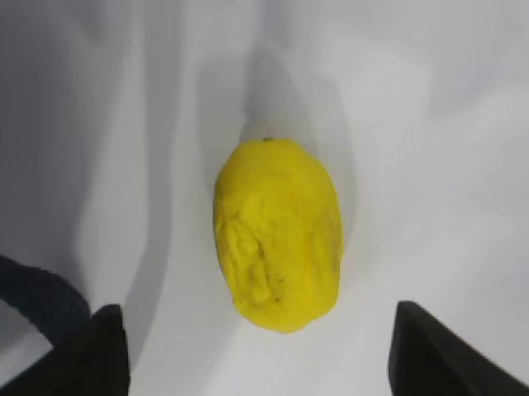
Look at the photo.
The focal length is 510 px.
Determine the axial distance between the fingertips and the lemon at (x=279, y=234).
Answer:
around 5.8 centimetres
